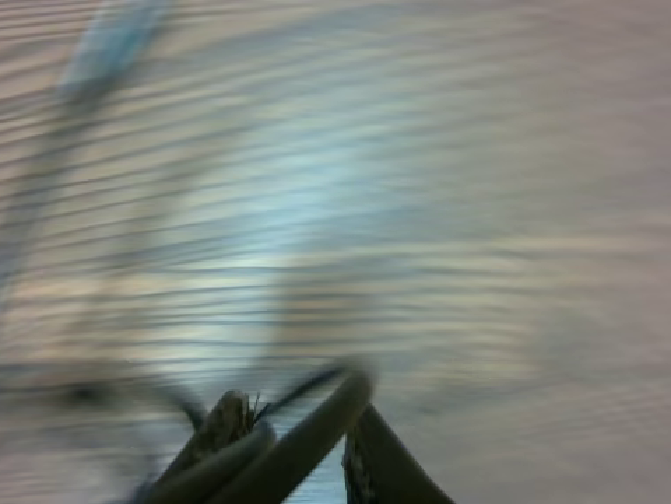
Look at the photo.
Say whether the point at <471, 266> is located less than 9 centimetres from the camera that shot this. No.
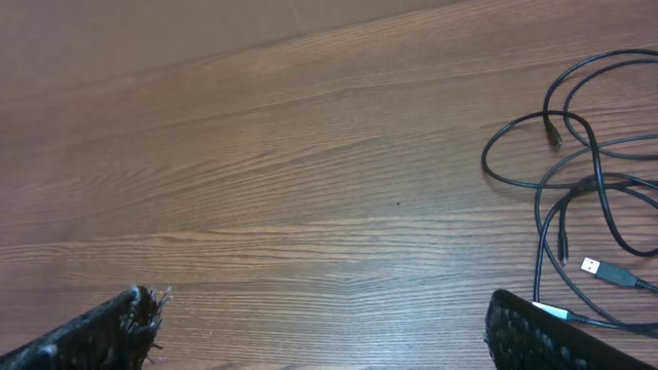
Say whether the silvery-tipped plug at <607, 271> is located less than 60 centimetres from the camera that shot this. Yes.
